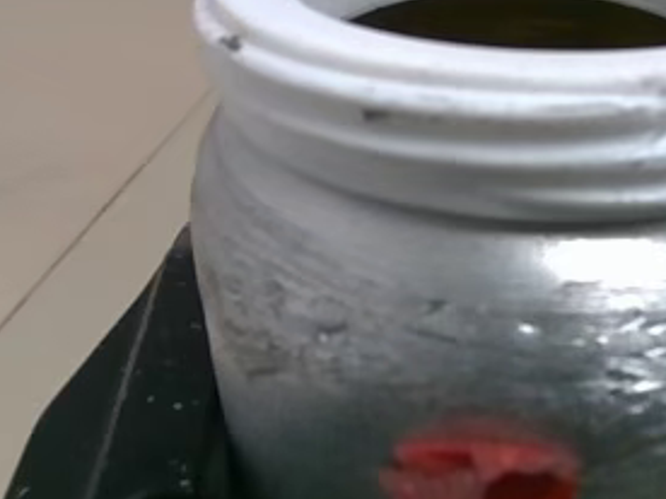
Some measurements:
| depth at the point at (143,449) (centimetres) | 6.3 |
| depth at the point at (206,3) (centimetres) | 6.0 |
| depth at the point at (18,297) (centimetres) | 36.8 |
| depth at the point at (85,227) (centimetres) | 40.0 |
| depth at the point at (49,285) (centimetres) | 37.0 |
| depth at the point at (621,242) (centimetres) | 5.3 |
